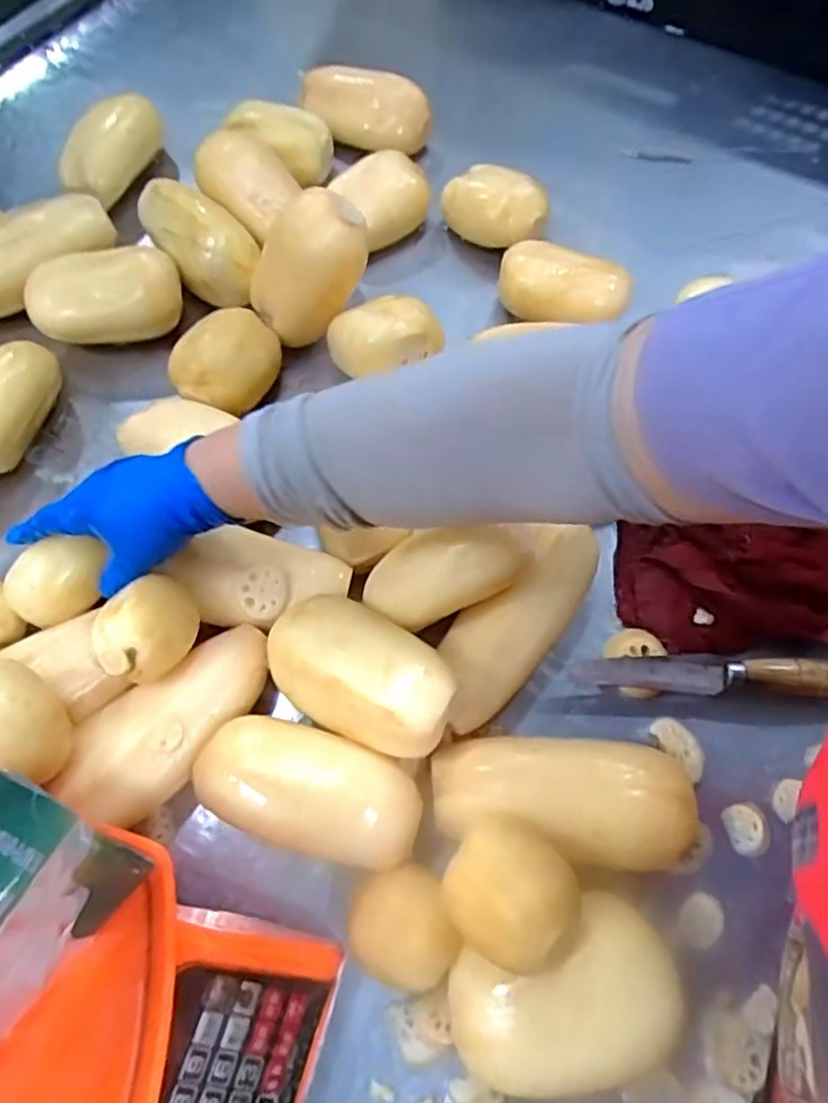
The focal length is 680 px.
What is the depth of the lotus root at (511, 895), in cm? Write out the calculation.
Opposite edges: (456, 850), (570, 934)
Actual size ≈ 7.7 cm
Size in pixels = √((570 - 456)² + (934 - 850)²) = 142 px
Distance from the camera = focal length × actual size / size in pixels = 680 × 7.7 / 142 = 36.9 cm
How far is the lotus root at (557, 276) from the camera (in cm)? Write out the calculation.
Opposite edges: (498, 281), (633, 285)
Actual size ≈ 12.1 cm
Size in pixels = √((633 - 498)² + (285 - 281)²) = 135 px
Distance from the camera = focal length × actual size / size in pixels = 680 × 12.1 / 135 = 60.9 cm
